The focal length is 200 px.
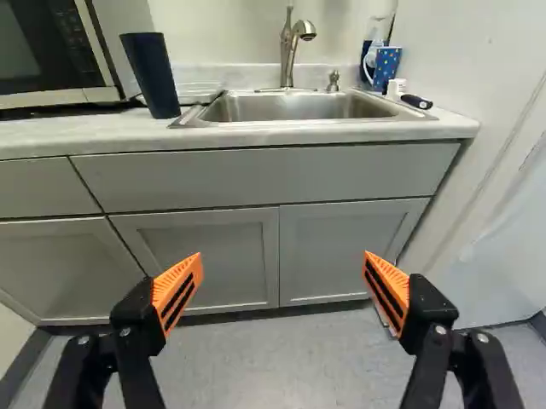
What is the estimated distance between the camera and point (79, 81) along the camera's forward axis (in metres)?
0.507

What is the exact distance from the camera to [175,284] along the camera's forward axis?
0.138 meters

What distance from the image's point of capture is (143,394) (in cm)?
8.0

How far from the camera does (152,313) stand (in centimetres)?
11.4

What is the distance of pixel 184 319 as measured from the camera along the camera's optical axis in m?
0.932

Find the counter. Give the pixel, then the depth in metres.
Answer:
(77, 133), 0.444 metres

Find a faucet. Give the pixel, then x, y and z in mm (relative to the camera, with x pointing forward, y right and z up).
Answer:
(293, 47), at (706, 43, 581)

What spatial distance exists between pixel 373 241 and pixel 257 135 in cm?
52.7

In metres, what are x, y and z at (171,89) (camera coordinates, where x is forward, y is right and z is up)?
(0.494, -0.265, 0.304)

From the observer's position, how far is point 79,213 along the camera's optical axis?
0.517 m

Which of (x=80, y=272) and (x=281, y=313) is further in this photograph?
(x=281, y=313)

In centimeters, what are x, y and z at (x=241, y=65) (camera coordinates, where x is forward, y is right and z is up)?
(84.6, -16.2, 61.9)

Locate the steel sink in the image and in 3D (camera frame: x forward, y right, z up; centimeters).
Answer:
(291, 106), at (83.4, 4.4, 44.0)

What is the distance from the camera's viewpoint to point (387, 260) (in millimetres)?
792

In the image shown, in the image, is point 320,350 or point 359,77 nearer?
point 320,350

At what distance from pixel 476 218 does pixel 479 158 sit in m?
0.151

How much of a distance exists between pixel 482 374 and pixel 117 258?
2.605 feet

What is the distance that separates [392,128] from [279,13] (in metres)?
0.709

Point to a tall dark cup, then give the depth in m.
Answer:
(153,75), 0.458 m

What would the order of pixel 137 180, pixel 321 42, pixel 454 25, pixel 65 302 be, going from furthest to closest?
pixel 321 42 > pixel 65 302 > pixel 454 25 > pixel 137 180

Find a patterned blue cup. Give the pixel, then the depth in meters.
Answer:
(386, 66), 0.757 meters

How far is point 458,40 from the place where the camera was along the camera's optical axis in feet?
1.686
